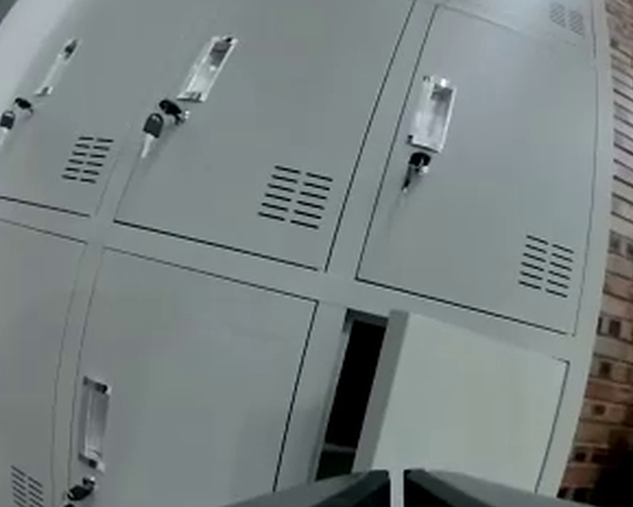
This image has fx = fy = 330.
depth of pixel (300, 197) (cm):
35.9
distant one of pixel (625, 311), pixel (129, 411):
pixel (625, 311)
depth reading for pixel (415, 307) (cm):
31.7
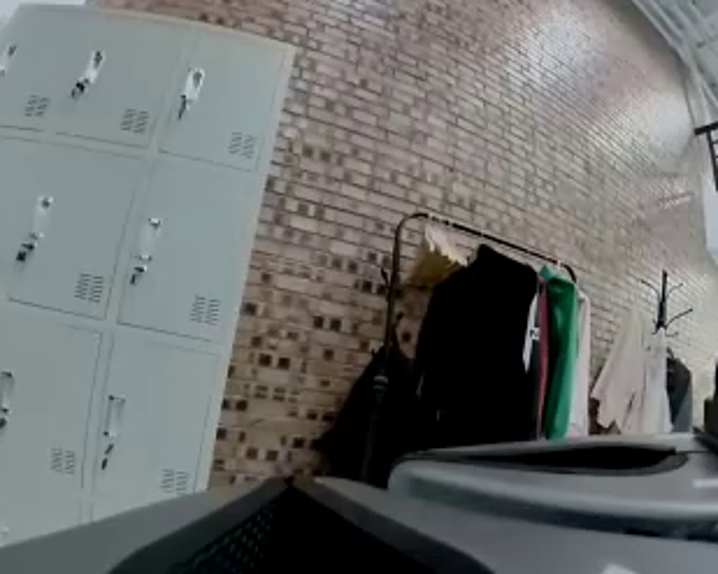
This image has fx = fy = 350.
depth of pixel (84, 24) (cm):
68.6
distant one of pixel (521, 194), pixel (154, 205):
pixel (521, 194)
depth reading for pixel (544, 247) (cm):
190.9
